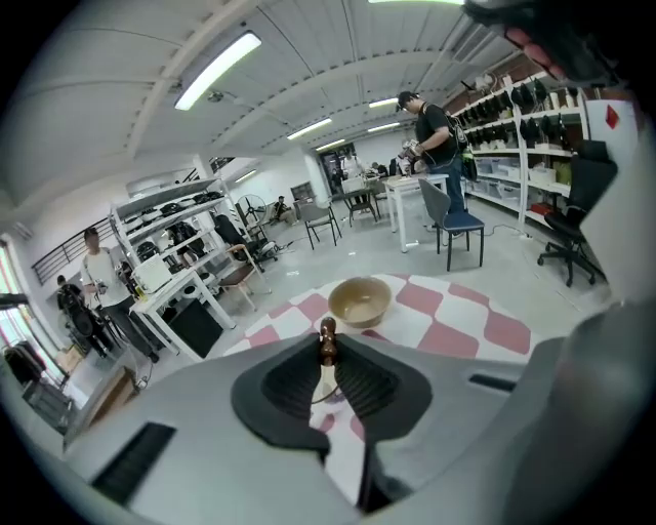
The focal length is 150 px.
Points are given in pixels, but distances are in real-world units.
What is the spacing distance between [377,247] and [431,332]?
76.31 inches

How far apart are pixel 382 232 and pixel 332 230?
818 mm

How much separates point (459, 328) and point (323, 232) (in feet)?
10.851

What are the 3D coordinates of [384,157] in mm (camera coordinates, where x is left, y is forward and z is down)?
(-2018, 4799, -3707)

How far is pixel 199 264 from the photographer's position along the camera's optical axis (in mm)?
1901

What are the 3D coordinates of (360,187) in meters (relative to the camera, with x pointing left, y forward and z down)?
(-0.616, 2.824, -1.430)

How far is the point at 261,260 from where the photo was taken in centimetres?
298.1

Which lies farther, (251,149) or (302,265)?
(251,149)

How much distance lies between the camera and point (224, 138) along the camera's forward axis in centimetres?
241.1

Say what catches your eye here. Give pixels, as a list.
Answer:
- spoon [326, 349]

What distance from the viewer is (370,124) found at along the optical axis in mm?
4189

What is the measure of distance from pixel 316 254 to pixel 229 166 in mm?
4842

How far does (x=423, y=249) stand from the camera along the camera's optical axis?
5.406ft

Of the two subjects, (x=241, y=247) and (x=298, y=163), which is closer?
(x=241, y=247)

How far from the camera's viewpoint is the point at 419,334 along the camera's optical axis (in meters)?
0.218

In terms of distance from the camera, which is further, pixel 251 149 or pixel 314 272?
pixel 251 149

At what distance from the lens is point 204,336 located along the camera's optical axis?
1233mm

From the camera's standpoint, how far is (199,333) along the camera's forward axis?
118.9cm
